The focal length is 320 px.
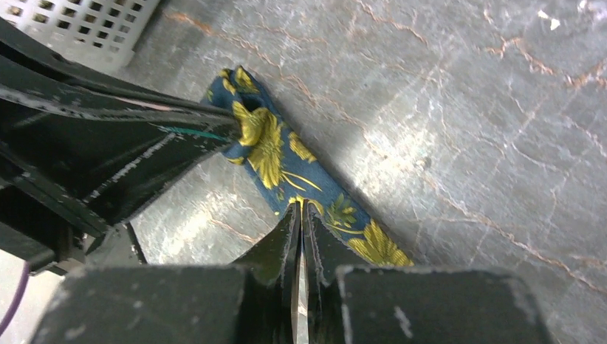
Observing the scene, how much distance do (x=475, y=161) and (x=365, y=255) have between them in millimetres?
65

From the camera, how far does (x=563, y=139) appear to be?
0.122m

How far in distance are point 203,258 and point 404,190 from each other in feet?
0.486

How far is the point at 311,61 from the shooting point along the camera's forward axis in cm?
18.5

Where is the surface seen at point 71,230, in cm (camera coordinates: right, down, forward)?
(-10.3, 2.6, 14.1)

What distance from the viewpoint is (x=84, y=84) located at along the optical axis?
13.1 centimetres

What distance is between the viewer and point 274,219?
0.194 m

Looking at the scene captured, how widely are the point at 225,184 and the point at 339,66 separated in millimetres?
107

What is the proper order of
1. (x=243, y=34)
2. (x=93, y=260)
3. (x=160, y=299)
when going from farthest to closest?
(x=93, y=260)
(x=243, y=34)
(x=160, y=299)

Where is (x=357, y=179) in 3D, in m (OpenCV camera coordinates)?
(0.028, 0.004, 0.167)

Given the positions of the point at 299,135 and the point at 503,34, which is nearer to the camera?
the point at 503,34

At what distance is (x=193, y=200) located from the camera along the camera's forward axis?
0.234 meters

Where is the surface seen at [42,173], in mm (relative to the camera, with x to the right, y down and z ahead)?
(-97, 1, 119)

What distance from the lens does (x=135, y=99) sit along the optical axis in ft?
0.465

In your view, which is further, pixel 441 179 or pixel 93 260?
pixel 93 260

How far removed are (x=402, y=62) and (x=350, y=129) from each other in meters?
0.042

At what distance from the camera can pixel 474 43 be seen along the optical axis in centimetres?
14.1

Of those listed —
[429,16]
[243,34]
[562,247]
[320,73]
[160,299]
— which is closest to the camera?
[160,299]

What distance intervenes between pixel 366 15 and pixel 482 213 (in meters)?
0.115

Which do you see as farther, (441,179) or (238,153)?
(238,153)

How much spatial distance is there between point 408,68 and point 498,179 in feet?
0.217

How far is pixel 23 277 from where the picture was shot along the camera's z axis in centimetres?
36.1

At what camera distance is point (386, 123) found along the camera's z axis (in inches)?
6.30
